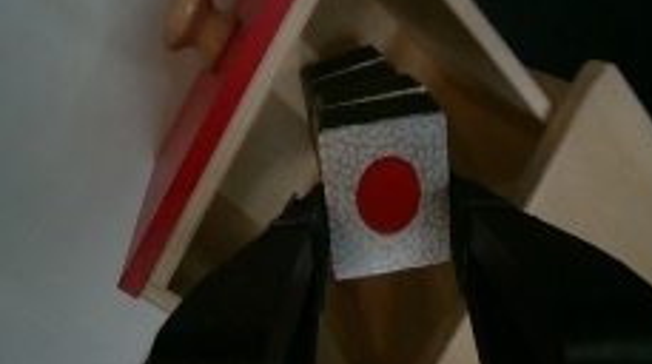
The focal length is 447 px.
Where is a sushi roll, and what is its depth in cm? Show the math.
Location: (380, 180)
Opposite edges: (321, 170), (445, 151)
Apparent size = √((445 − 321)² + (170 − 151)²) = 125 px
Actual size ≈ 3.4 cm
Depth = focal length × actual size / apparent size = 447 × 3.4 / 125 = 12.2 cm
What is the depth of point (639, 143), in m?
0.160
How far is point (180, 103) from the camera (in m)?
0.202
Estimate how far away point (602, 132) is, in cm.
15.3
